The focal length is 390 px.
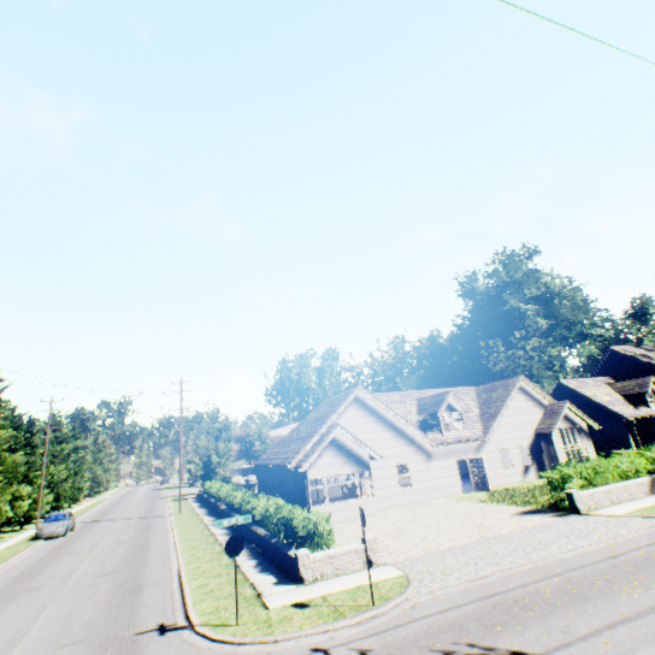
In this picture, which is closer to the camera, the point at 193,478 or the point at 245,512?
the point at 245,512

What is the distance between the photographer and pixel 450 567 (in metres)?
12.9

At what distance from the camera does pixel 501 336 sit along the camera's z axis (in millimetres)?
72128

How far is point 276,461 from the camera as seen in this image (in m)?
26.4

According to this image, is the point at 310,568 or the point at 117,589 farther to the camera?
the point at 117,589

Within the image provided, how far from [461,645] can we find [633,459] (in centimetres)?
1855

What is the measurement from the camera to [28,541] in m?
28.8

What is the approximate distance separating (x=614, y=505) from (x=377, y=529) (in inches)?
431

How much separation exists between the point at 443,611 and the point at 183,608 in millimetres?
7802

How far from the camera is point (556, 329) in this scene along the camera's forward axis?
7742cm

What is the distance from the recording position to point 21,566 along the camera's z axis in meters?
21.0

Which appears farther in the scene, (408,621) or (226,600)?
(226,600)

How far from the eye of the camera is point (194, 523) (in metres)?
28.0

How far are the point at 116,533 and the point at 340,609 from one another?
24.5 m

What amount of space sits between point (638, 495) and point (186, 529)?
25779 millimetres

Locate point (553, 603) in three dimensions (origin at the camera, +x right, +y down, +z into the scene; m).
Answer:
(5.35, 6.55, 9.68)

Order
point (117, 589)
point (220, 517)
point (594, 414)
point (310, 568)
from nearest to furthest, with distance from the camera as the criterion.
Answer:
point (310, 568) < point (117, 589) < point (220, 517) < point (594, 414)

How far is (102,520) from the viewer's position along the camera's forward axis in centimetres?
3680

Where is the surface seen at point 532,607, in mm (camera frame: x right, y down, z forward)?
(4832, 6596, 9612)

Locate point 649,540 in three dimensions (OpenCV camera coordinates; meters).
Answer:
(10.60, 6.98, 13.39)

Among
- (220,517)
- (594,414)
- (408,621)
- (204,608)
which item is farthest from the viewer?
(594,414)

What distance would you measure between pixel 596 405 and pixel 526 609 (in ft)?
119

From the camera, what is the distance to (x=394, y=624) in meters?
9.60
